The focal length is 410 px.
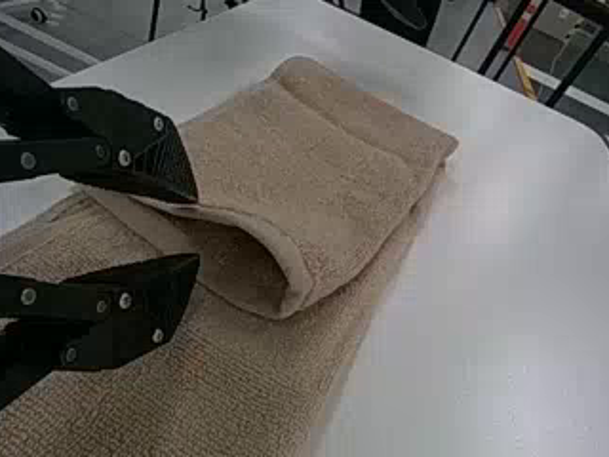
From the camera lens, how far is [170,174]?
168 mm

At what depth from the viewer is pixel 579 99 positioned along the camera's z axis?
13.624 feet

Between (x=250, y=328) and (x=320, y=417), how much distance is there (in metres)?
0.052

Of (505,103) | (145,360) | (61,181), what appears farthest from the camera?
(505,103)

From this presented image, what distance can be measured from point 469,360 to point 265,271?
5.11 inches

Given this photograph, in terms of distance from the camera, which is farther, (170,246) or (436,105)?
(436,105)

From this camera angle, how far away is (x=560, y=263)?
33.8cm

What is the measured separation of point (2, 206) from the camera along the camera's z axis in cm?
21.9

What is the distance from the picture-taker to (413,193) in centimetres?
30.5

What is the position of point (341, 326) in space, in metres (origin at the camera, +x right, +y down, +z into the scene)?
(0.020, 0.051, 0.214)

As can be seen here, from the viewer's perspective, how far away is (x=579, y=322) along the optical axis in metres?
0.290

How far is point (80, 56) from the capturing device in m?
1.572

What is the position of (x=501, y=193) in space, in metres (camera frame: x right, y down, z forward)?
(0.197, -0.035, 0.396)

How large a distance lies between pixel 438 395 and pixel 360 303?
63 mm

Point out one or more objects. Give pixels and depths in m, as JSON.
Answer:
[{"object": "unfolded stretch", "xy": [216, 381], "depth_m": 0.178}]

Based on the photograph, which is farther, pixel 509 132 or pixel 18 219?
pixel 509 132

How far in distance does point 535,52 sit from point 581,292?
564.7 cm

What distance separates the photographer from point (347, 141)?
1.100ft
